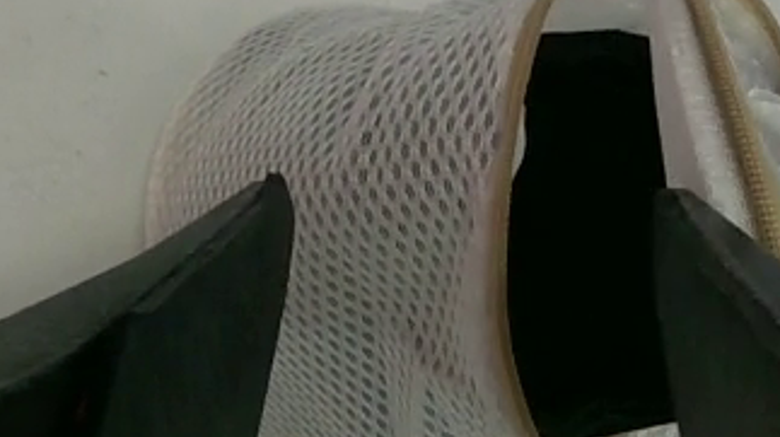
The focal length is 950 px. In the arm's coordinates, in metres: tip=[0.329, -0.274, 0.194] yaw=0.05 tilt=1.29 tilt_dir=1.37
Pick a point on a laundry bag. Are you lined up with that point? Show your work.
Laundry bag: pixel (476, 150)
Spot straight below the gripper: (94, 292)
Gap right in the picture ≈ 0.014 m
Gap up in the picture ≈ 0.014 m
Picture right, in the arm's axes = (cos(yaw), sin(yaw)) = (cos(0.05), sin(0.05)) = (0.999, 0.050)
Picture up, in the arm's axes = (-sin(yaw), cos(yaw)) = (-0.050, 0.999)
Move = gap right × picture right + gap up × picture up = 0.014 × (0.999, 0.050) + 0.014 × (-0.050, 0.999) = (0.013, 0.015) m
Target = tip + move = (0.329, -0.274) + (0.013, 0.015) = (0.342, -0.259) m
Distance to move = √(0.013² + 0.015²) = 0.01985 m
Lined up (within 0.02 m)? 0.01985 < 0.02, so yes
